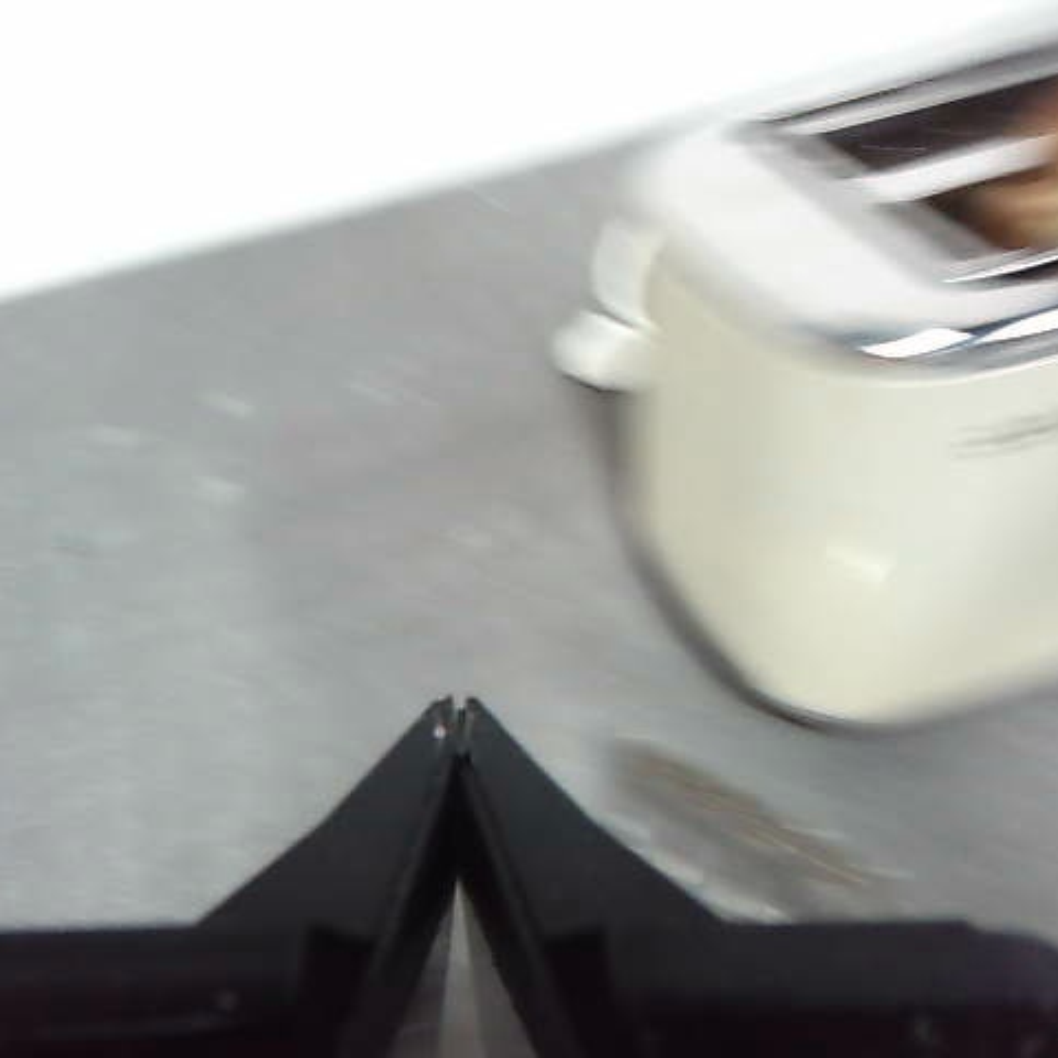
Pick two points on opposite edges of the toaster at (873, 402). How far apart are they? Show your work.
Real size ≈ 22.5 cm
Edges: (866, 87), (881, 722)
Apparent size = sqrt((881 - 866)^2 + (722 - 87)^2) = 635 px
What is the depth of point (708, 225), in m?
0.296
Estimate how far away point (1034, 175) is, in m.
0.299
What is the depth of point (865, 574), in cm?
30.6
